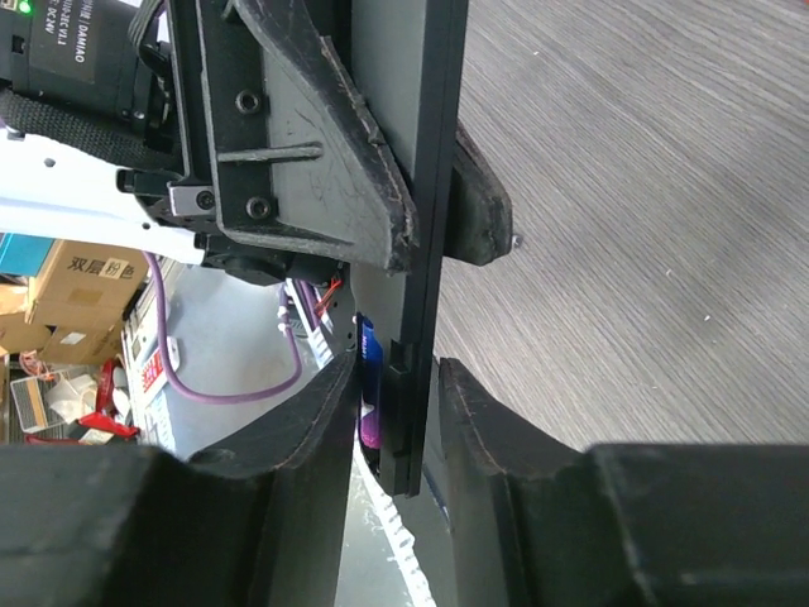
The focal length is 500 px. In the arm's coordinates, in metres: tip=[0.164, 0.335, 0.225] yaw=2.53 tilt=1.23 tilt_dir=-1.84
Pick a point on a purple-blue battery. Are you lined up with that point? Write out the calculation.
Purple-blue battery: pixel (369, 347)
Where the gripper would land, going straight down: (636, 390)
Error right in the image ≈ 0.006 m (as if seen from straight overhead; perspective puts the point's pixel left of the landing spot)
Error up in the image ≈ 0.002 m
Image right, in the arm's axes = (cos(yaw), sin(yaw)) = (cos(2.53), sin(2.53)) = (-0.819, 0.574)
Image up, in the arm's axes = (-sin(yaw), cos(yaw)) = (-0.574, -0.819)
Move = error right × image right + error up × image up = 0.006 × (-0.819, 0.574) + 0.002 × (-0.574, -0.819) = (-0.006, 0.002) m
New position = tip + move = (0.164, 0.335) + (-0.006, 0.002) = (0.158, 0.337) m
Distance to move = √((-0.006)² + 0.002²) = 0.006 m
Lined up (within 0.02 m)? 0.006 < 0.02, so yes
